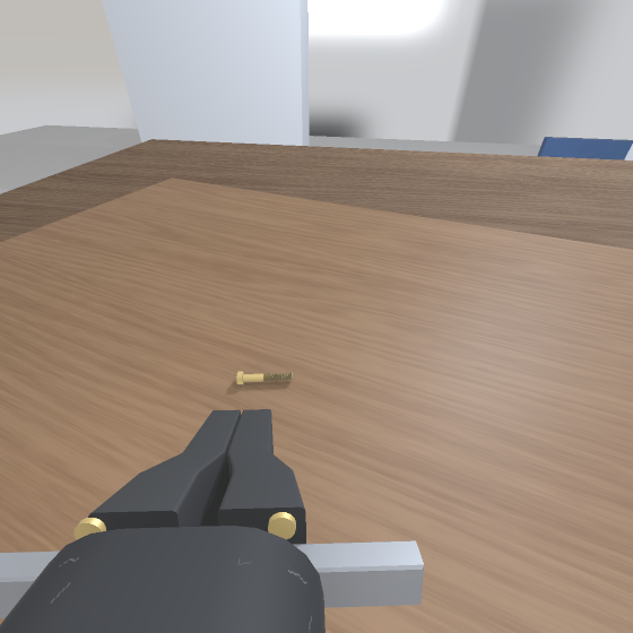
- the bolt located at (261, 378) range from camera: 16 cm.
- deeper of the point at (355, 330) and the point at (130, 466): The point at (355, 330).
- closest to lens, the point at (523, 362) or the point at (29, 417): The point at (29, 417).
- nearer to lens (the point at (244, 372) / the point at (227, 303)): The point at (244, 372).
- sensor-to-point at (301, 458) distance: 13 cm.
